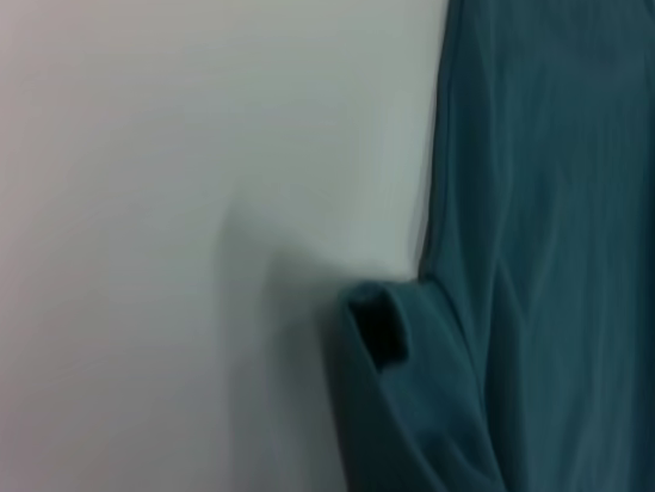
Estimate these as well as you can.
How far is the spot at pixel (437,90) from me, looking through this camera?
0.265m.
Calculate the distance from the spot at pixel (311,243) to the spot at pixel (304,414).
0.045m.
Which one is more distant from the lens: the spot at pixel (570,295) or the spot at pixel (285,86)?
The spot at pixel (570,295).
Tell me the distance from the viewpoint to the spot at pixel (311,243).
0.194m.
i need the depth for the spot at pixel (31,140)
0.133m.
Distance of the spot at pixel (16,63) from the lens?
0.132m.
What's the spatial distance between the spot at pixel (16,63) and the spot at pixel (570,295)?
0.273m.
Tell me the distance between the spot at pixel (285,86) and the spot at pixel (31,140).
0.078m.
